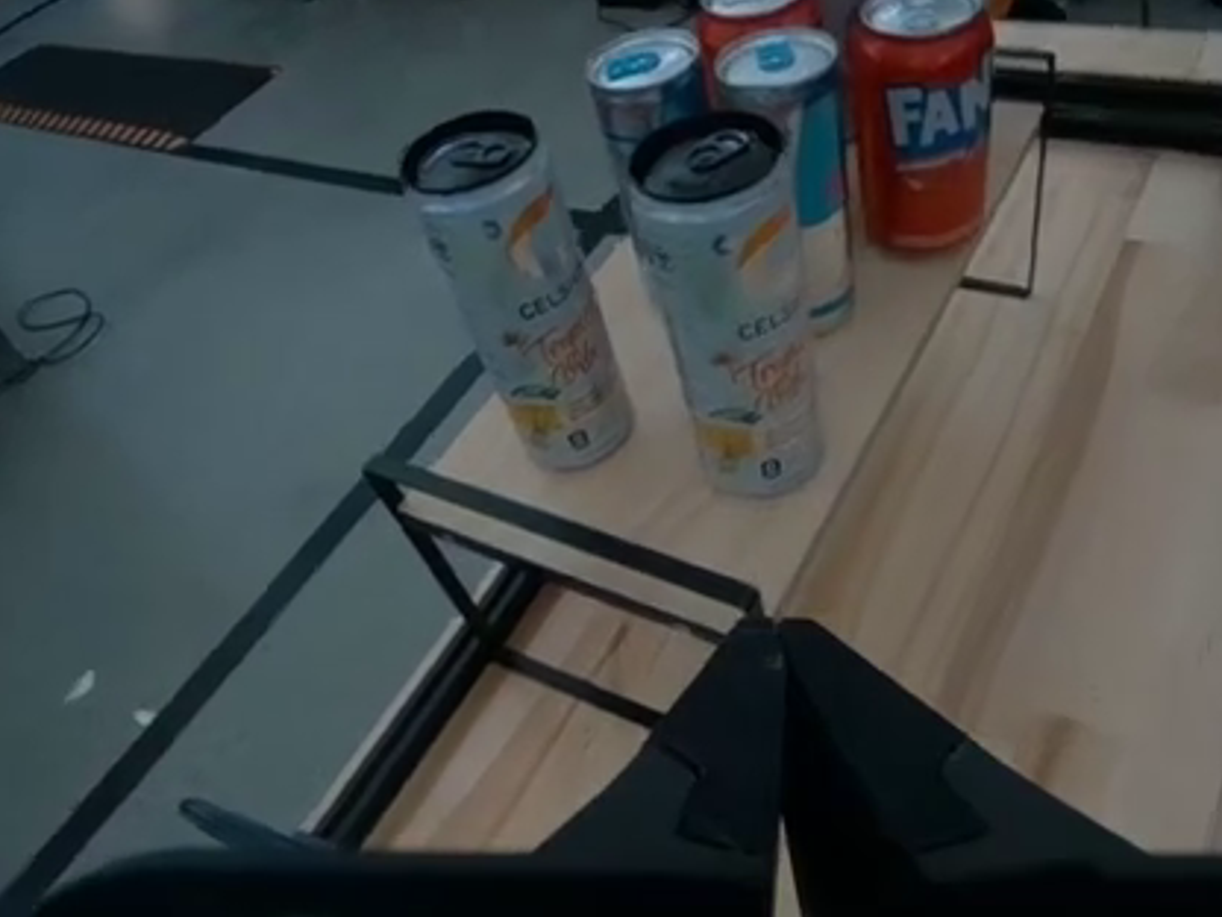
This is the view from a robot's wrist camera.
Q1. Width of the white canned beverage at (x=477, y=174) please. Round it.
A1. 5 centimeters wide.

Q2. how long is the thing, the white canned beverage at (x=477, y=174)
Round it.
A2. I make the white canned beverage at (x=477, y=174) about 16 centimeters.

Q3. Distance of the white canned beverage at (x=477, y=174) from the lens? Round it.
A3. About 35 centimeters from the camera.

